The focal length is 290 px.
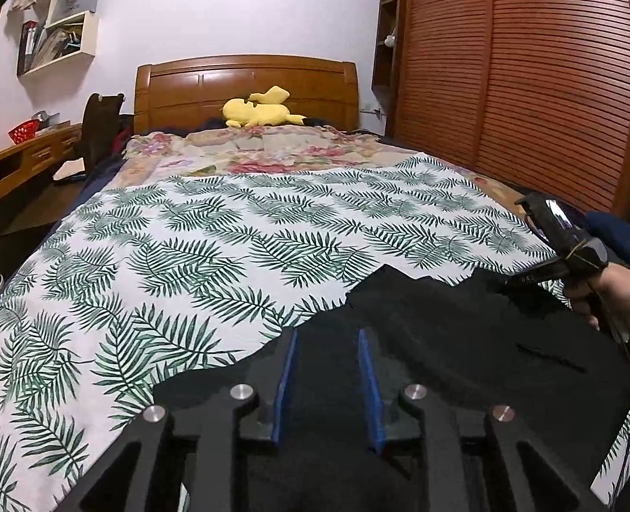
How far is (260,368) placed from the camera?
0.300 feet

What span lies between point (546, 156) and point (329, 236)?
0.86 metres

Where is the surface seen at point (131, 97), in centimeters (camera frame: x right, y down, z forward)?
(-116.9, -99.0, 137.8)

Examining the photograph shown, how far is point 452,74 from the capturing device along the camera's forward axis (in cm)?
108.6

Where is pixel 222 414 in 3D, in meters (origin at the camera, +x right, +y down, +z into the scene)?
(-0.025, 0.042, 0.067)

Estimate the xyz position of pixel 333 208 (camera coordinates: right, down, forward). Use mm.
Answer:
(41, -104, 637)

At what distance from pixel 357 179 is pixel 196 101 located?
125.8cm

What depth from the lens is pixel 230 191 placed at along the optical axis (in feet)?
2.25

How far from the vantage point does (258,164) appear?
3.324ft

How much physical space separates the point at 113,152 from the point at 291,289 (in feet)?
4.33

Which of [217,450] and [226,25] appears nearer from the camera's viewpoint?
[217,450]

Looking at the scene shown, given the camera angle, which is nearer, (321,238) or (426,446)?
(426,446)

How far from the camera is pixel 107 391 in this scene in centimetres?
21.5

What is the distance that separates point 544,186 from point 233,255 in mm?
1007

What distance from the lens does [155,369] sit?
0.817ft

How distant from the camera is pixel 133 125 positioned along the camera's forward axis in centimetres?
139.2

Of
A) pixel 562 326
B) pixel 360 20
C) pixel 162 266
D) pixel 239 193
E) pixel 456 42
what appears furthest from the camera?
pixel 360 20

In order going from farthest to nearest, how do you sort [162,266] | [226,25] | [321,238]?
1. [226,25]
2. [321,238]
3. [162,266]

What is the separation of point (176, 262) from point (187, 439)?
1.328ft

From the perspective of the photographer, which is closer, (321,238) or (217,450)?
(217,450)

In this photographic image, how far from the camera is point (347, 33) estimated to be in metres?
1.61

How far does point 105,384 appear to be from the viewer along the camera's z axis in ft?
0.72
